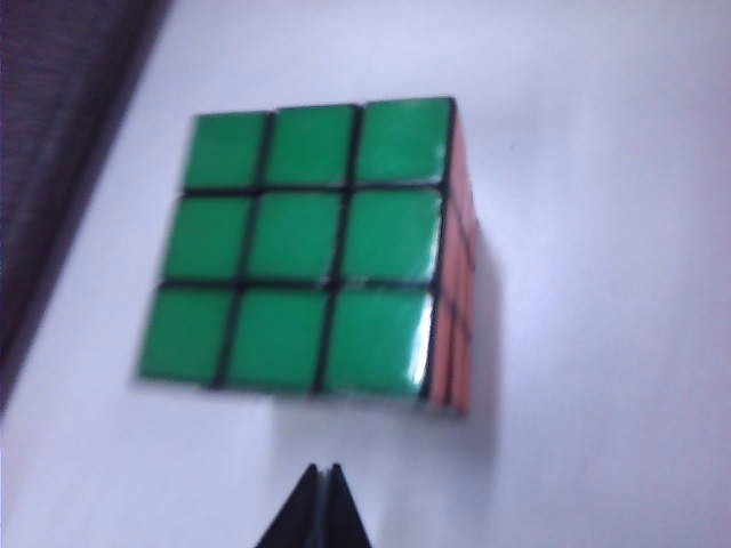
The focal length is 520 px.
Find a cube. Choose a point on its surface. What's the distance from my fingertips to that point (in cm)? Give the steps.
Where the fingertips would meet: pixel (323, 474), depth ~ 9.6 cm
Cube: pixel (318, 267), depth ~ 9.7 cm
Forward = object depth - fingertip depth = 9.7 - 9.6 = 0.1 cm
Right of the fingertips ~ -0.1 cm
Down from the fingertips ~ -3.8 cm
Distance = sqrt(forward**2 + right**2 + down**2) = sqrt(0.1**2 + (-0.1)**2 + (-3.8)**2) = 3.8 cm
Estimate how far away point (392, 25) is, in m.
0.18
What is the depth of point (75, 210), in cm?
19.7
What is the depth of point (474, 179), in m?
0.15
